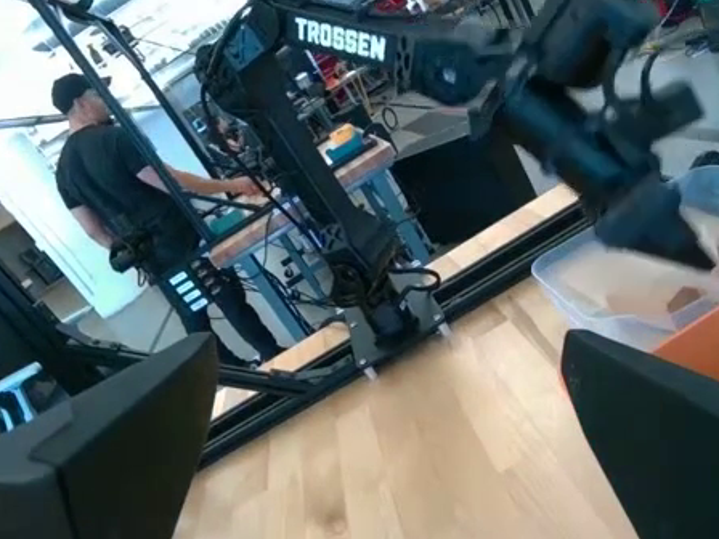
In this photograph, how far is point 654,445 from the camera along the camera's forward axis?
8.2 cm

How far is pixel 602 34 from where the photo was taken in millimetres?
363

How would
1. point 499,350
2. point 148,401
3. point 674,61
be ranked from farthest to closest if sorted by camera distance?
1. point 674,61
2. point 499,350
3. point 148,401

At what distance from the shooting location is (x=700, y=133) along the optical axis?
246.8 cm

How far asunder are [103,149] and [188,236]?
0.45m

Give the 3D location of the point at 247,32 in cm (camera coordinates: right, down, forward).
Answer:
(-10.9, -23.2, 50.2)

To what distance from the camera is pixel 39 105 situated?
4.22 meters

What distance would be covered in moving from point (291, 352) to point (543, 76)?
564 mm

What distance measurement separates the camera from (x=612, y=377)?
0.301 feet

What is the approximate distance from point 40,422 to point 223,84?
0.53m

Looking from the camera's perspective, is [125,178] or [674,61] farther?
[674,61]

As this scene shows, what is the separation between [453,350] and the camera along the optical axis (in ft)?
1.97

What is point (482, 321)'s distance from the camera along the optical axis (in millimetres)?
621

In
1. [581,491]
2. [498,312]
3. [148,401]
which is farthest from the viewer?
[498,312]

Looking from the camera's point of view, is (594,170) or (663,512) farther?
(594,170)

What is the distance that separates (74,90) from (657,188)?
2.24m

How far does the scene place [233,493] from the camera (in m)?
0.60

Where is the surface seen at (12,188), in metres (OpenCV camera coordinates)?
(-2.912, -0.679, 4.258)

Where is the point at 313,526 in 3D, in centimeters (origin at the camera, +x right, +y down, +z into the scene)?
(-4.3, 24.2, 48.9)

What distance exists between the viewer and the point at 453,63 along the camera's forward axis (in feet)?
1.37

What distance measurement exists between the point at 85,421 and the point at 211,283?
199.4 centimetres

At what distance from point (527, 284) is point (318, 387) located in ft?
0.95

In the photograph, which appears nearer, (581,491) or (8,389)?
(581,491)
